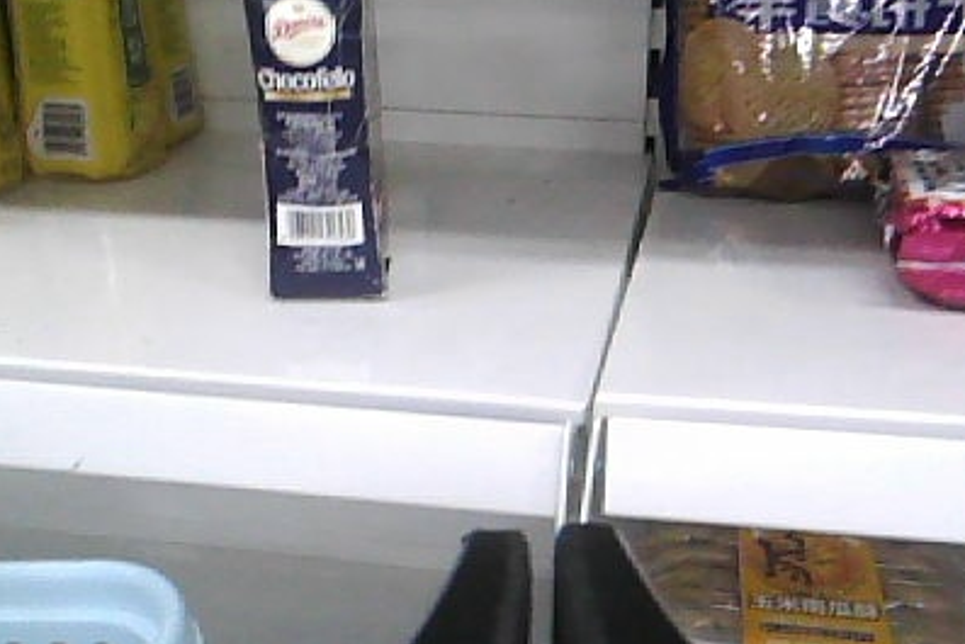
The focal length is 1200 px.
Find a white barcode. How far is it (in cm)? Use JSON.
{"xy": [300, 222], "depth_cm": 43.4}
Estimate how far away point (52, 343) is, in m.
0.410
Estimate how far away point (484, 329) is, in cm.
42.6
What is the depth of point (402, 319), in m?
0.435
